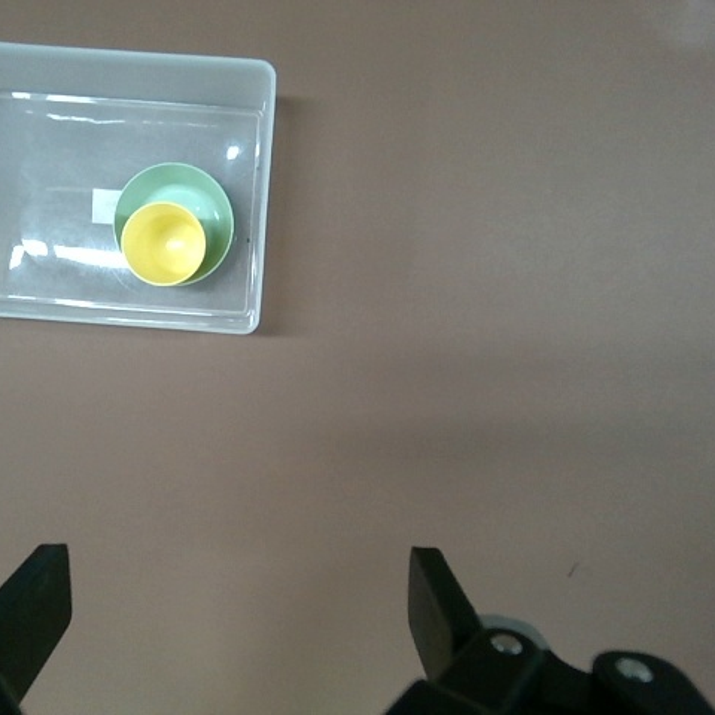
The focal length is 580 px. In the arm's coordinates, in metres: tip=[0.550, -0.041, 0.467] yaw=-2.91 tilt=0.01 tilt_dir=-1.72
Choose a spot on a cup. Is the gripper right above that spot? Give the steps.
Cup: at (164, 245)
Spot straight below the gripper: (265, 388)
Offset right in the image ≈ -0.093 m
Offset up in the image ≈ 0.149 m
Image right, in the arm's axes = (cos(yaw), sin(yaw)) = (cos(-2.91), sin(-2.91)) = (-0.973, -0.230)
Image up, in the arm's axes = (-sin(yaw), cos(yaw)) = (0.230, -0.973)
Move = offset right · image right + offset up · image up = -0.093 · (-0.973, -0.230) + 0.149 · (0.230, -0.973) = (0.125, -0.124) m
New position = tip + move = (0.550, -0.041) + (0.125, -0.124) = (0.675, -0.165) m
Distance to move = √(0.125² + (-0.124)²) = 0.176 m
Lined up (within 0.02 m)? 0.176 ≥ 0.02, so no
